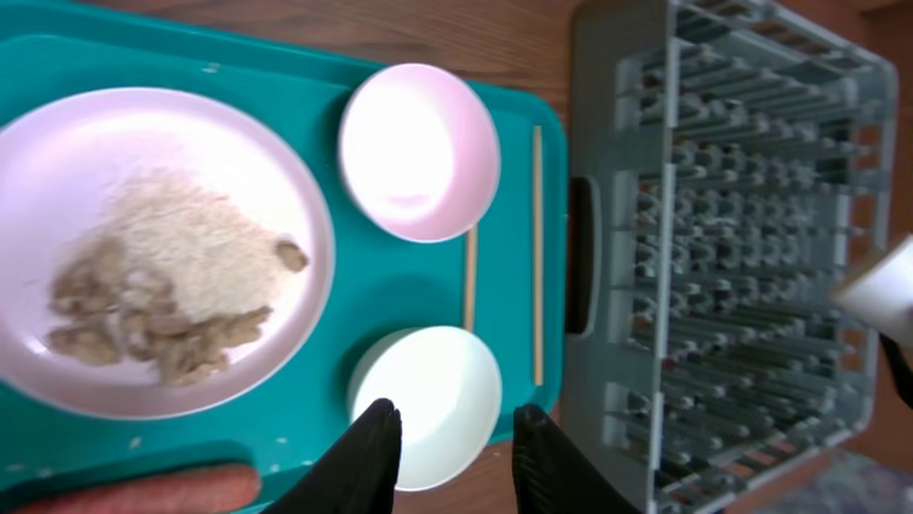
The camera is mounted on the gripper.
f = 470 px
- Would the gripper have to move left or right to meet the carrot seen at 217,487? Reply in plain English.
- In this image, the carrot seen at 217,487 sits on the gripper's left.
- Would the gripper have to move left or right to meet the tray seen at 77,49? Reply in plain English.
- In this image, the tray seen at 77,49 sits on the gripper's left.
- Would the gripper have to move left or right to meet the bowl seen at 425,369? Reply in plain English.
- In this image, the bowl seen at 425,369 sits on the gripper's left.
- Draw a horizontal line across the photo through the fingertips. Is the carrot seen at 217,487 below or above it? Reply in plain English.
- The carrot seen at 217,487 appears below the fingertips in the photo.
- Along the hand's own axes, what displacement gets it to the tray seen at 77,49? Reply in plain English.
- Measured from the fingertips in the gripper's frame, the tray seen at 77,49 lies 206 mm left, 64 mm up and 202 mm forward.
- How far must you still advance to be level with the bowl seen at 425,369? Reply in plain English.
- The forward distance from the fingertips along the gripper's axis to the bowl seen at 425,369 is 221 mm.
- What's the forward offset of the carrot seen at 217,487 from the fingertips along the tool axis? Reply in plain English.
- The remaining forward travel before the fingers are even with the carrot seen at 217,487 is 119 mm.
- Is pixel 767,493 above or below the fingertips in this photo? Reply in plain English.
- Pixel 767,493 appears below the fingertips in the photo.
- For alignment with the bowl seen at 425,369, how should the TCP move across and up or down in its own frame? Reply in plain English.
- To center the bowl seen at 425,369 on the tool axis, the gripper moves 25 mm left and 168 mm down.
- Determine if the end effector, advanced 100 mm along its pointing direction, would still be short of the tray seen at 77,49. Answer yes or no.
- yes
